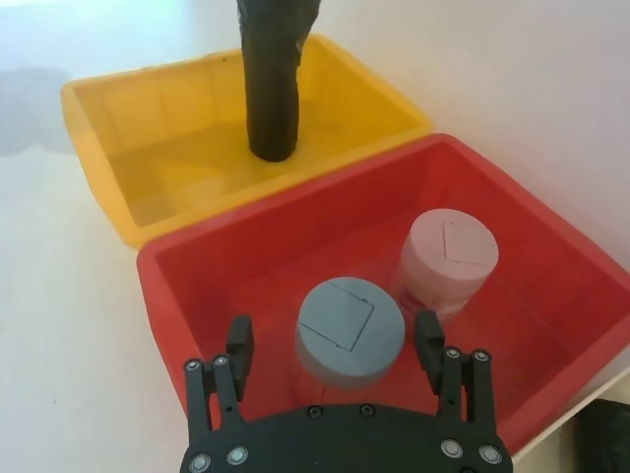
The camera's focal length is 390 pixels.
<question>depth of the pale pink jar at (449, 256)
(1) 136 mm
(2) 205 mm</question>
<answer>(2) 205 mm</answer>
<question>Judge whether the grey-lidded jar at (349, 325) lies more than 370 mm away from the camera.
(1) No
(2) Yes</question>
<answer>(1) No</answer>
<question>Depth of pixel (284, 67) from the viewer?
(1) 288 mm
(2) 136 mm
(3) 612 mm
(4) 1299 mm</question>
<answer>(1) 288 mm</answer>
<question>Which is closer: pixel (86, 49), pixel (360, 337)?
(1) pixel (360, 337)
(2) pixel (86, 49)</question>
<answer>(1) pixel (360, 337)</answer>
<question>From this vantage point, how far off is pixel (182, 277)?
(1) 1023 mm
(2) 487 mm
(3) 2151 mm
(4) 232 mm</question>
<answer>(4) 232 mm</answer>
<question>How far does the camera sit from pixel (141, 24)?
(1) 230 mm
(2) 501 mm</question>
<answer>(2) 501 mm</answer>
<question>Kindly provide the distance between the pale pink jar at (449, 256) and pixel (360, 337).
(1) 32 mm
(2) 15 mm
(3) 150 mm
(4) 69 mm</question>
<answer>(4) 69 mm</answer>
